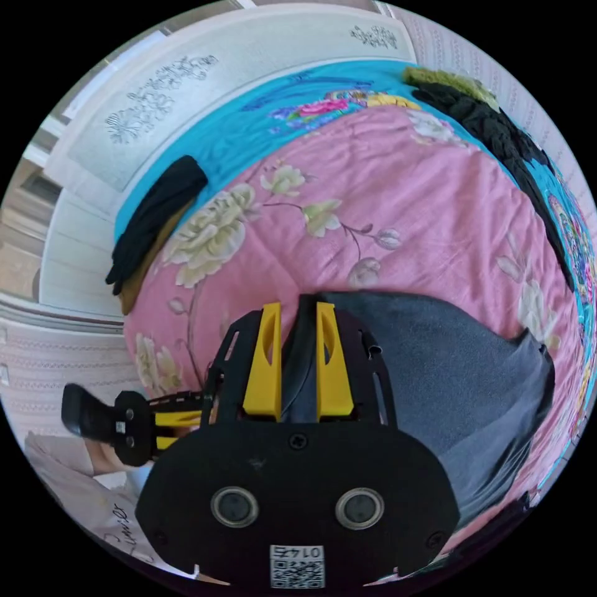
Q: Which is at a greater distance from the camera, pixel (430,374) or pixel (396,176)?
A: pixel (396,176)
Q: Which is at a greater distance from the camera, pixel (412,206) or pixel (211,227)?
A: pixel (211,227)
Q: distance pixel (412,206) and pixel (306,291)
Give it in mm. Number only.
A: 159
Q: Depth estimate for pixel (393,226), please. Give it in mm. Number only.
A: 161
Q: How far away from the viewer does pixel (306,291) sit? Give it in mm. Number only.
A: 183
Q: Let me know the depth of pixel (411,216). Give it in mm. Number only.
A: 156
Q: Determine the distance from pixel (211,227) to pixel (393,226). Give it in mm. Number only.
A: 258
